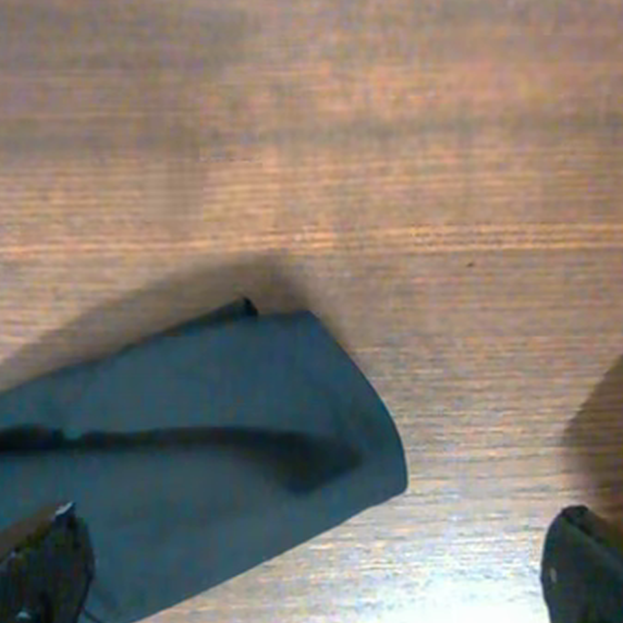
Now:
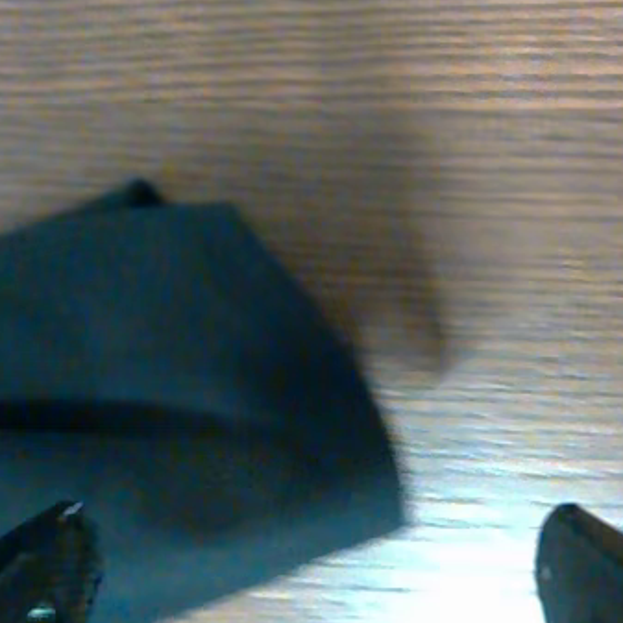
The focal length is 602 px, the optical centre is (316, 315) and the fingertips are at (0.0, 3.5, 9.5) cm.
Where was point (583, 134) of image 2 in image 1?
[485, 263]
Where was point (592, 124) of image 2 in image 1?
[489, 258]
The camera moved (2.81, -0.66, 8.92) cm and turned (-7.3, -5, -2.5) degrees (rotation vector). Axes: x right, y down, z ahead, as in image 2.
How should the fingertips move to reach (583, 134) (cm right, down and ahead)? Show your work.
Same point in image 1: (485, 263)
Lens distortion: small
With the camera's turn undone = (485, 263) rotated by (7.3, 5, 2.5) degrees = (551, 191)
Parallax in y = 191 - 134 = 57 px
Pixels from centre = 191 - 315 = -124 px
Depth = (focal length * move down - pixels from centre * move ahead) / parallax = (602 * (-0.66) - (-124) * 8.92) / 57 = (-397.32 - (-1106.08)) / 57 = 708.76 / 57 = 12.4 cm
Right of the camera = (x - centre x) * depth / focal length = (583 - 316) * 12.4 / 602 = 5.5 cm
Down from the camera = (y - centre y) * depth / focal length = (134 - 315) * 12.4 / 602 = -3.7 cm
Offset = (right, down, depth) - fingertips = (5.5, -3.7, 12.4) - (0.0, 3.5, 9.5) = (5.5, -7.2, 2.9) cm
Would the fingertips close on that exact spot? no
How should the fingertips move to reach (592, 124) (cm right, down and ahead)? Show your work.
Same point in image 1: (489, 258)
Lens distortion: small
With the camera's turn undone = (489, 258) rotated by (7.3, 5, 2.5) degrees = (556, 186)
Parallax in y = 186 - 124 = 62 px
Pixels from centre = 186 - 315 = -129 px
Depth = (focal length * move down - pixels from centre * move ahead) / parallax = (602 * (-0.66) - (-129) * 8.92) / 62 = (-397.32 - (-1150.68)) / 62 = 753.36 / 62 = 12.2 cm
Right of the camera = (x - centre x) * depth / focal length = (592 - 316) * 12.2 / 602 = 5.6 cm
Down from the camera = (y - centre y) * depth / focal length = (124 - 315) * 12.2 / 602 = -3.9 cm
Offset = (right, down, depth) - fingertips = (5.6, -3.9, 12.2) - (0.0, 3.5, 9.5) = (5.6, -7.4, 2.7) cm
Would the fingertips close on that exact spot? no
